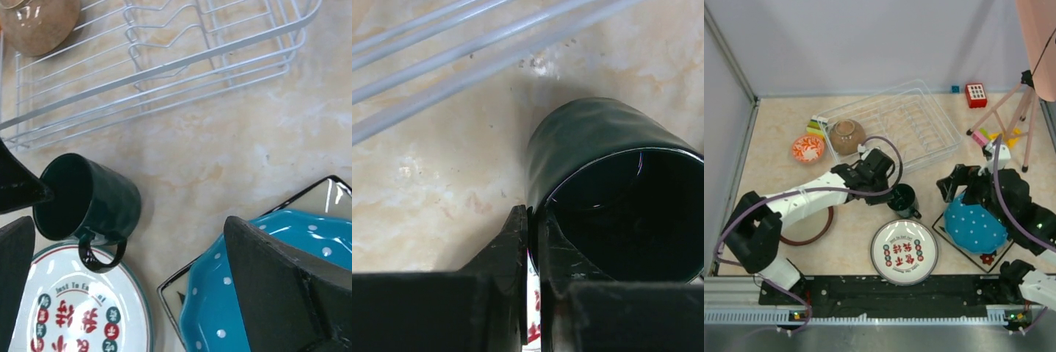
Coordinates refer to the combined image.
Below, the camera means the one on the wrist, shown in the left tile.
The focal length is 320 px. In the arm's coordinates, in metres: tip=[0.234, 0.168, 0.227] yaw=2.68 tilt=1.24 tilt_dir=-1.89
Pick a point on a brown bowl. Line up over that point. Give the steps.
Brown bowl: pixel (39, 22)
Where the gripper would land: (200, 257)
Offset right in the image ≈ -0.193 m
Offset up in the image ≈ 0.317 m
Image right, in the arm's axes = (cos(yaw), sin(yaw)) = (cos(2.68), sin(2.68)) = (-0.895, 0.445)
Image up, in the arm's axes = (-sin(yaw), cos(yaw)) = (-0.445, -0.895)
Move = offset right × image right + offset up × image up = -0.193 × (-0.895, 0.445) + 0.317 × (-0.445, -0.895) = (0.032, -0.370) m
Target = tip + move = (0.234, 0.168) + (0.032, -0.370) = (0.266, -0.202) m
Length of the move = √(0.032² + (-0.370)²) = 0.371 m
Lined up already (within 0.02 m)? 0.371 ≥ 0.02, so no
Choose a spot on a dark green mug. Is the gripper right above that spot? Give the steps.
Dark green mug: pixel (100, 204)
Where the gripper would land: (200, 257)
Offset right in the image ≈ -0.084 m
Offset up in the image ≈ 0.048 m
Image right, in the arm's axes = (cos(yaw), sin(yaw)) = (cos(2.68), sin(2.68)) = (-0.895, 0.445)
Image up, in the arm's axes = (-sin(yaw), cos(yaw)) = (-0.445, -0.895)
Move = offset right × image right + offset up × image up = -0.084 × (-0.895, 0.445) + 0.048 × (-0.445, -0.895) = (0.054, -0.080) m
Target = tip + move = (0.234, 0.168) + (0.054, -0.080) = (0.288, 0.088) m
Length of the move = √(0.054² + (-0.080)²) = 0.097 m
Lined up (within 0.02 m)? 0.097 ≥ 0.02, so no
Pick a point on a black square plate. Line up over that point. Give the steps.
Black square plate: pixel (341, 193)
Where the gripper would land: (200, 257)
Offset right in the image ≈ 0.130 m
Offset up in the image ≈ 0.055 m
Image right, in the arm's axes = (cos(yaw), sin(yaw)) = (cos(2.68), sin(2.68)) = (-0.895, 0.445)
Image up, in the arm's axes = (-sin(yaw), cos(yaw)) = (-0.445, -0.895)
Move = offset right × image right + offset up × image up = 0.130 × (-0.895, 0.445) + 0.055 × (-0.445, -0.895) = (-0.141, 0.009) m
Target = tip + move = (0.234, 0.168) + (-0.141, 0.009) = (0.093, 0.177) m
Length of the move = √((-0.141)² + 0.009²) = 0.141 m
Lined up already (within 0.02 m)? 0.141 ≥ 0.02, so no
